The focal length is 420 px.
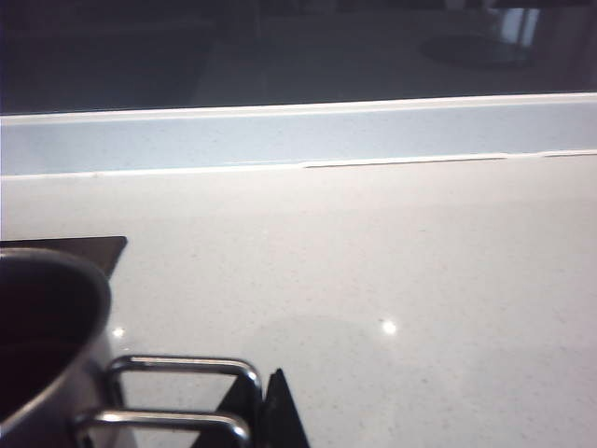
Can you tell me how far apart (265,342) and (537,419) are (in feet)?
0.452

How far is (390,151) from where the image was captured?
0.402m

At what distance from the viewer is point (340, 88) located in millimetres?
394

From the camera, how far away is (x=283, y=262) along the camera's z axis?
0.960 ft

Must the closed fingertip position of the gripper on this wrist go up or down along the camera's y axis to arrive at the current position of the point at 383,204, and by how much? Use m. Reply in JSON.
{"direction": "up", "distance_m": 0.052}

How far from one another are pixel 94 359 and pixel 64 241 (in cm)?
26.9

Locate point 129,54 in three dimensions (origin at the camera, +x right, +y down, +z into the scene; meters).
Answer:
(-0.150, -0.144, 0.366)

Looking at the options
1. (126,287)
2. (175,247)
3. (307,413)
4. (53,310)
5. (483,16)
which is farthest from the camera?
(483,16)

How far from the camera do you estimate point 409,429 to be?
7.64 inches

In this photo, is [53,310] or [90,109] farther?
[90,109]

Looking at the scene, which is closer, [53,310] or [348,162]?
[53,310]

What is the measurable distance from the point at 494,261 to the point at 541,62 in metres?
0.219

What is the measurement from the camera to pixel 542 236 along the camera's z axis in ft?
1.013

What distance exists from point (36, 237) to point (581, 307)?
37.7cm

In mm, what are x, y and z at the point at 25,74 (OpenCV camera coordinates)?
(-241, -129, 368)

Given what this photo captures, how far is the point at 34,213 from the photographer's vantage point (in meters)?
0.352

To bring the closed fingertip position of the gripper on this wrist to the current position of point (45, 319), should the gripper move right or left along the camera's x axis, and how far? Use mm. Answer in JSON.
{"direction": "left", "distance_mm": 61}

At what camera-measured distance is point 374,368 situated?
0.221 m

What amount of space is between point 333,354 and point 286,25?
27.4 cm

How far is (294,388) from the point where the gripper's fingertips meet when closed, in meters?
0.126

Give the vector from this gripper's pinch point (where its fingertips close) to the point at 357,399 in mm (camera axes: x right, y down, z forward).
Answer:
(35, 49, 111)

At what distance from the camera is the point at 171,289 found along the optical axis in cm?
27.4

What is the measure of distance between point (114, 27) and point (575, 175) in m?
0.417

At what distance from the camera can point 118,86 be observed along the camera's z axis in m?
0.380

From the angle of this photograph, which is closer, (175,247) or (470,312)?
(470,312)

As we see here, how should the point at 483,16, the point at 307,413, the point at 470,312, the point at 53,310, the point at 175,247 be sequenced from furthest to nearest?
the point at 483,16 > the point at 175,247 > the point at 470,312 > the point at 307,413 > the point at 53,310

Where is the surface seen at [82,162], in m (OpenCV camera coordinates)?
(-0.206, -0.056, 0.397)
